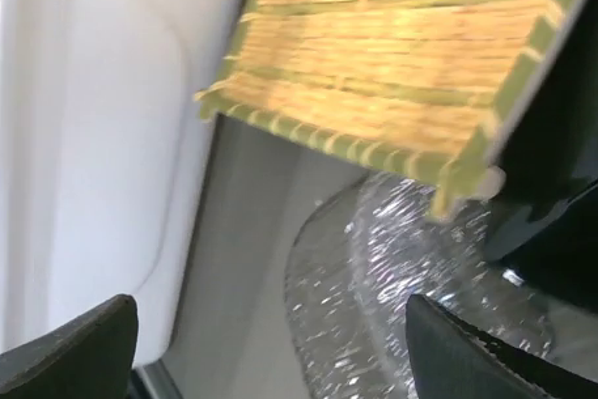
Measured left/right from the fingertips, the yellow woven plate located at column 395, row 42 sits 47 mm to the right.
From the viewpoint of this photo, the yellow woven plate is 197 mm away.
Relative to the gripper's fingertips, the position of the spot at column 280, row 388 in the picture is lower.
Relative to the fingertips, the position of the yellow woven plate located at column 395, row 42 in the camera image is higher.
